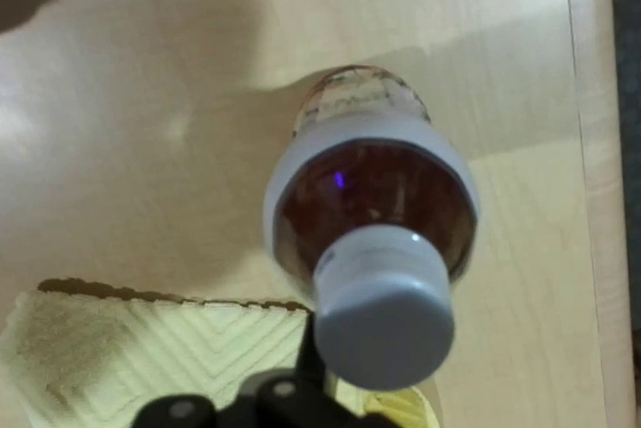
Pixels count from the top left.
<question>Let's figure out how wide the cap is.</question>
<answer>Around 3.2 cm</answer>
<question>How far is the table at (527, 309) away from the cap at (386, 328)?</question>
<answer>Around 25.3 cm</answer>
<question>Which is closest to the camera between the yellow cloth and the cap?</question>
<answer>The cap</answer>
